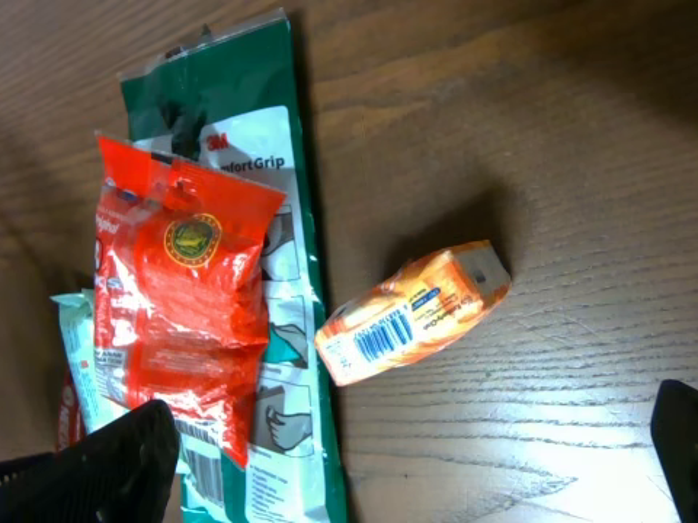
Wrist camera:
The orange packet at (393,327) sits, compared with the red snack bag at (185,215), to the right in the photo.
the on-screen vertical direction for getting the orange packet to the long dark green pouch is up
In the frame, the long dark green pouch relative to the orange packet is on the left.
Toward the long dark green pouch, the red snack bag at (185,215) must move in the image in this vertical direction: up.
